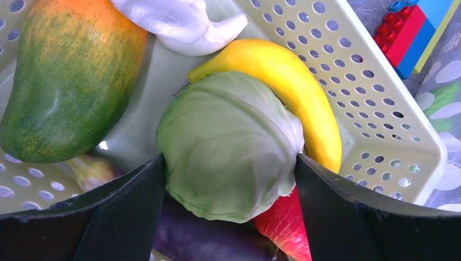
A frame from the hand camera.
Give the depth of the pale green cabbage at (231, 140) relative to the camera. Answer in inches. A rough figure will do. Around 5 in.
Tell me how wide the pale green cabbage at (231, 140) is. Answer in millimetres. Around 81 mm.
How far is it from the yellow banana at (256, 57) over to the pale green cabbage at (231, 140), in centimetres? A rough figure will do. Around 8 cm.
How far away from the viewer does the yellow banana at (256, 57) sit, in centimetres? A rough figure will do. Around 17 cm.
